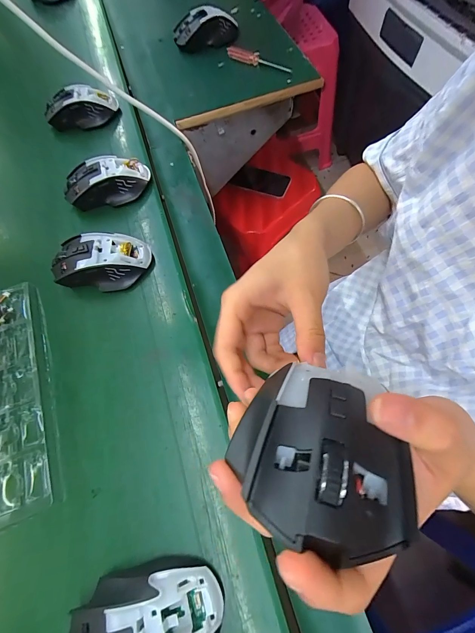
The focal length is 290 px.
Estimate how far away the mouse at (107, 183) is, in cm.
40.0
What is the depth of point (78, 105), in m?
0.449
